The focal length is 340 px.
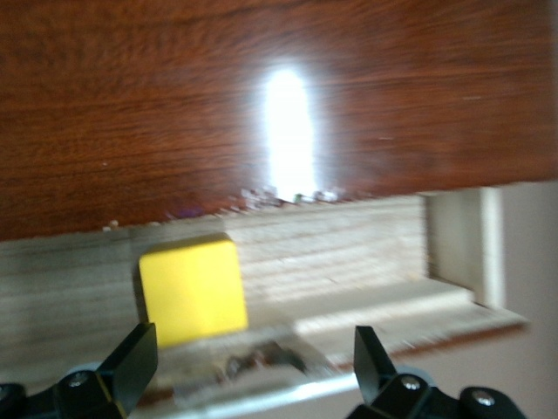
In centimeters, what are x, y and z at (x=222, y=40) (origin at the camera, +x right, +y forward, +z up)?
(-2.4, 13.9, 7.1)

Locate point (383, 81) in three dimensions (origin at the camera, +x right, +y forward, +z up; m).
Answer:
(0.047, 0.156, 0.060)

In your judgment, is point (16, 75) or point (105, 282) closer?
point (16, 75)

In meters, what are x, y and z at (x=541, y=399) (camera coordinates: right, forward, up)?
(0.319, 0.410, -0.230)

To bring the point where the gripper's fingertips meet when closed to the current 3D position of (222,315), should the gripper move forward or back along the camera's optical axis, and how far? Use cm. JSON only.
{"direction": "forward", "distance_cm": 3.4}

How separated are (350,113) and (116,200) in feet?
0.347

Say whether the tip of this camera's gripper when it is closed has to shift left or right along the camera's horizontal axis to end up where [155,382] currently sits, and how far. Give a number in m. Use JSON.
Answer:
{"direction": "left", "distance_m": 0.053}

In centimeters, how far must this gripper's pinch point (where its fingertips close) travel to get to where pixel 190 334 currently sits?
5.2

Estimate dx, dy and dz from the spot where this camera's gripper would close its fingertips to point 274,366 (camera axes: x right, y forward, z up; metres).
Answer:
(0.007, 0.020, -0.025)

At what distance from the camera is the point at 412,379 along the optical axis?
104mm

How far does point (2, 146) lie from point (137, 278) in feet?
0.373

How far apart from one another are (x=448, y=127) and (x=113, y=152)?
153 mm

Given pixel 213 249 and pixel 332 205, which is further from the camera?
pixel 332 205

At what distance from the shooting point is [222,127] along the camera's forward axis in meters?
0.140

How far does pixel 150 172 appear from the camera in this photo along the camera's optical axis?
13.4cm

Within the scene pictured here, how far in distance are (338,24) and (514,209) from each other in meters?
0.351

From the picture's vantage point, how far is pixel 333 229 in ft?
0.799

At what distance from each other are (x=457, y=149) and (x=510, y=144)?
0.034 m

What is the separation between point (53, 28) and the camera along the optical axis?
0.411ft

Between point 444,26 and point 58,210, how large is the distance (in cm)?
19.1

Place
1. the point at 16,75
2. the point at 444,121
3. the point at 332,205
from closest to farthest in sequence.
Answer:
the point at 16,75
the point at 444,121
the point at 332,205

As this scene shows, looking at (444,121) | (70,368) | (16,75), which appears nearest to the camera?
(16,75)

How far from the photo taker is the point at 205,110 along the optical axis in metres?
0.138

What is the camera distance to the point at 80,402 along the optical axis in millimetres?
96

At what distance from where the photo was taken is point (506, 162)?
0.175 m

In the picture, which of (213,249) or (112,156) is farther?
(213,249)

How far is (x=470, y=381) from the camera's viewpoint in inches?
14.93
